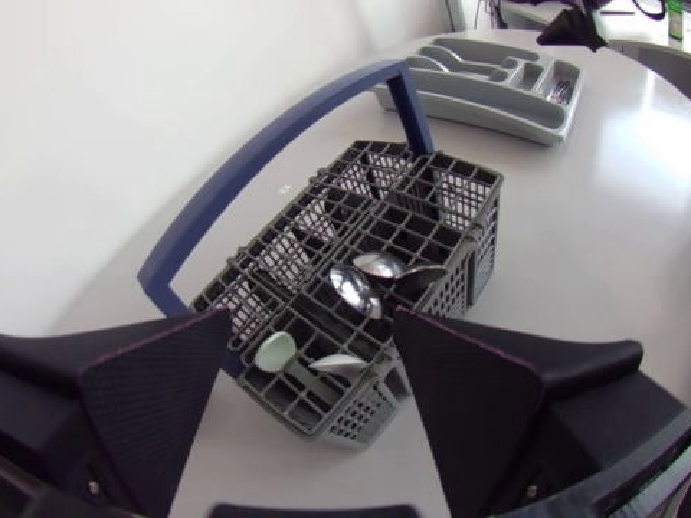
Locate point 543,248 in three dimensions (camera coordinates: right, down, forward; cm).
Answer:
(20.9, -0.7, 29.9)

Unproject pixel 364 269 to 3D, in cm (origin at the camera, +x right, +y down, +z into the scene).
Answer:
(1.0, 0.6, 17.1)

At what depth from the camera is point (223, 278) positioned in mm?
241

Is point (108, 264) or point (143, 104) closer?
point (143, 104)

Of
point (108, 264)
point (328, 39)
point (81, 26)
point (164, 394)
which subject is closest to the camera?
point (164, 394)

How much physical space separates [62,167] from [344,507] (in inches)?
26.73

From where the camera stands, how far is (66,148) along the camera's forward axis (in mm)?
415

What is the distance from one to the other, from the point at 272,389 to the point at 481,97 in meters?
0.521

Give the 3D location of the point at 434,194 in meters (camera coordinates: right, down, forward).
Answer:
(0.064, -0.045, 0.224)

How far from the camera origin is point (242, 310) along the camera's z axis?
21.4cm

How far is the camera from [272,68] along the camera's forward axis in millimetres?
677

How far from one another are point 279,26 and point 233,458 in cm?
84.8

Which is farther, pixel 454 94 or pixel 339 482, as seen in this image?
pixel 454 94

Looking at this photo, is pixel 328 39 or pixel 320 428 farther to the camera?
pixel 328 39

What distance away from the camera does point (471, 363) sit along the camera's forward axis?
0.062 m

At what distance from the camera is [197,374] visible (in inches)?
3.07

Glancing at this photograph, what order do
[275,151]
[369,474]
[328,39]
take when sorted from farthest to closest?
[328,39], [369,474], [275,151]

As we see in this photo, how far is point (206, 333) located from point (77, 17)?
0.670m

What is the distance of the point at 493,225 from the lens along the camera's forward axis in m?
0.242

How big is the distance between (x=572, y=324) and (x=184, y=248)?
0.307m

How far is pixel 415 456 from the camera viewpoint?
225 mm

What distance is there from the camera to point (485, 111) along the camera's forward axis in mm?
400

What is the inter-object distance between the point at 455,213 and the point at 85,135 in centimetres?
63.3
